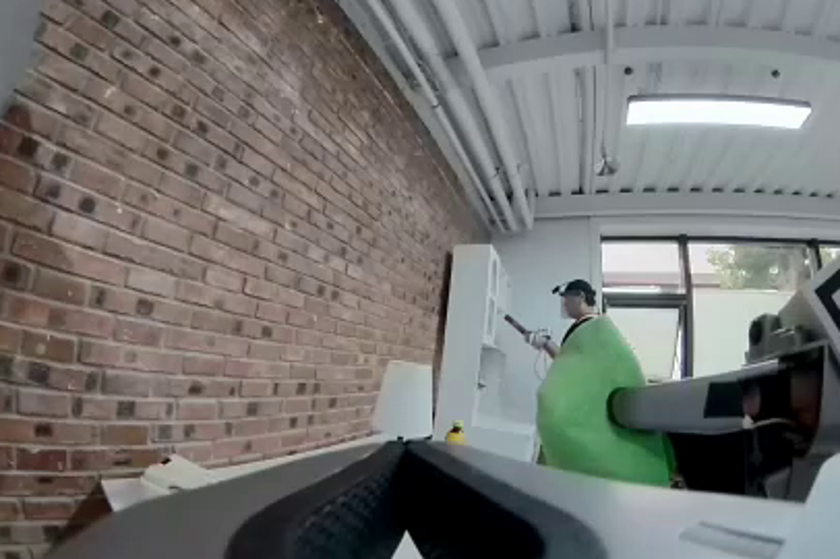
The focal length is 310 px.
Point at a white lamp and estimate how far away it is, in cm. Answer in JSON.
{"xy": [402, 413], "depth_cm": 72.6}
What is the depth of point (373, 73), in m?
1.359
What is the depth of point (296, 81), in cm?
94.4
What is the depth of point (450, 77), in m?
1.473
